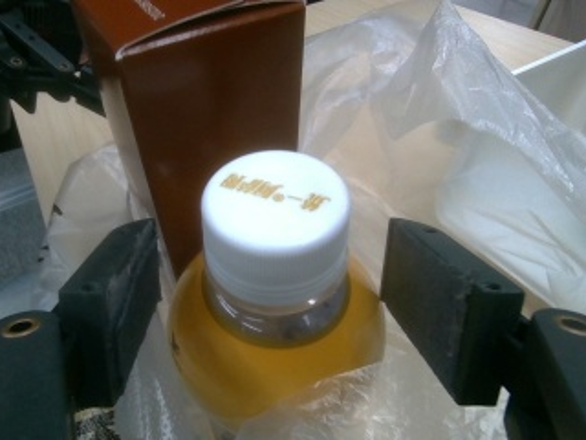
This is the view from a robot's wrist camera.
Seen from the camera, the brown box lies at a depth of 9 cm.
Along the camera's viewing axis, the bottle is 8 cm out.
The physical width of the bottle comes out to 4 cm.
